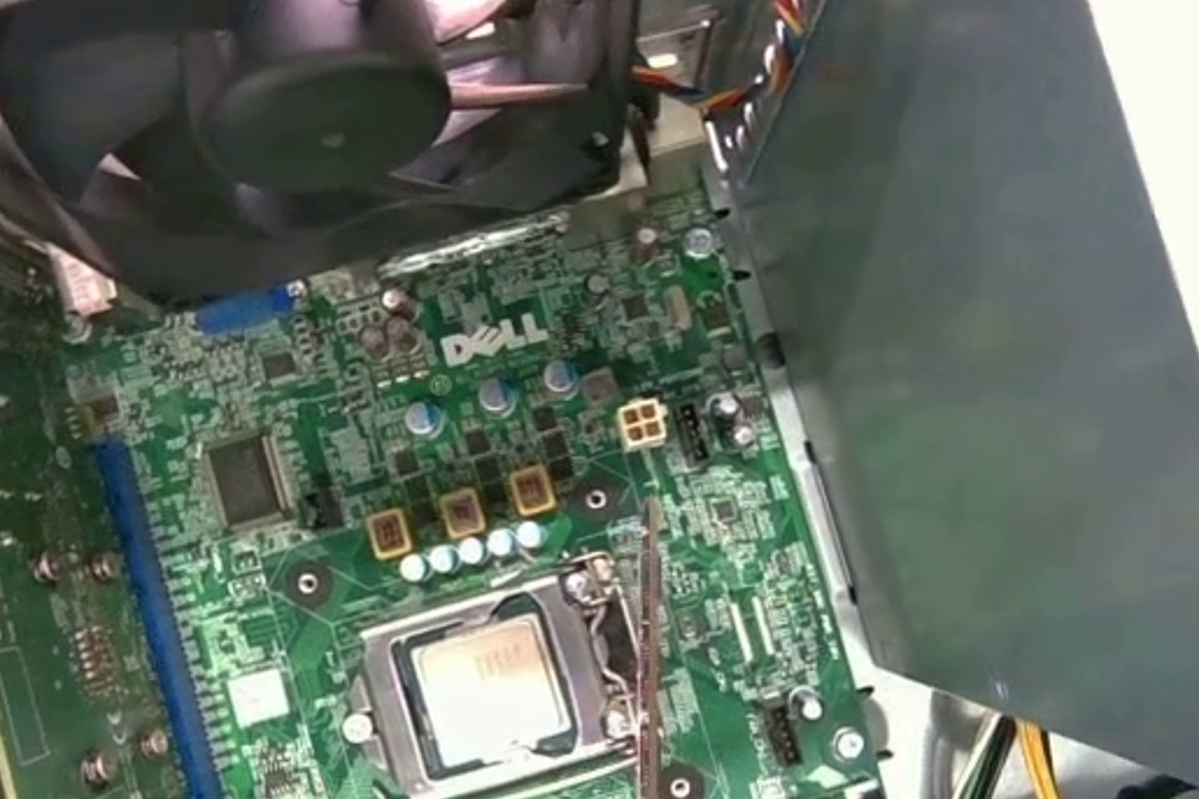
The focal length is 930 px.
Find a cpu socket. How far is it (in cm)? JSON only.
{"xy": [494, 688], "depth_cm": 22.6}
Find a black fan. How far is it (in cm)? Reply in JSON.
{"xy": [210, 122], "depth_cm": 12.8}
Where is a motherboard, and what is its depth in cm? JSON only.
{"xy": [261, 576], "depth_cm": 23.3}
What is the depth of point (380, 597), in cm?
23.3
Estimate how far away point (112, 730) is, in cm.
19.3
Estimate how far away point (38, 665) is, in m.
0.174
